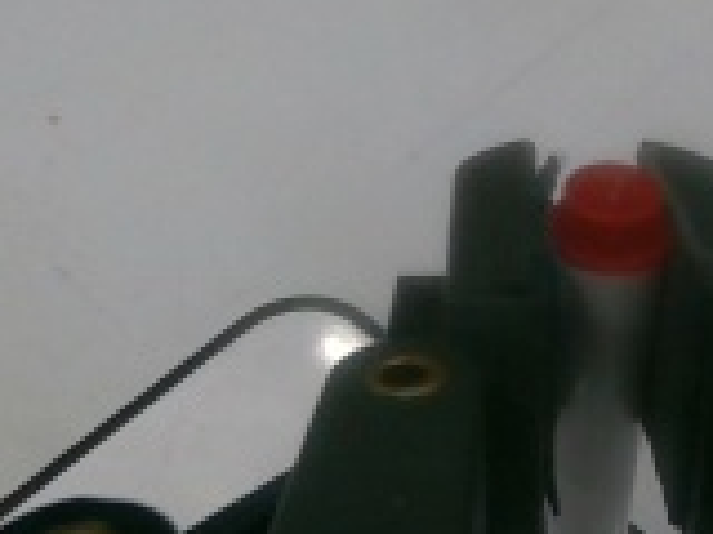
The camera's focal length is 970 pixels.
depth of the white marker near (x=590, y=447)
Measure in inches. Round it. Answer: 4in
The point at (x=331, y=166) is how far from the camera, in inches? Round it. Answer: 10in
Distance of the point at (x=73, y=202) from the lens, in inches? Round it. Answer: 10in
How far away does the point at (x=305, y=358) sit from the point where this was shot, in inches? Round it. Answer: 8in
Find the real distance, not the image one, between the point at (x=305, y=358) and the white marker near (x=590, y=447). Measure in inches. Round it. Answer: 5in
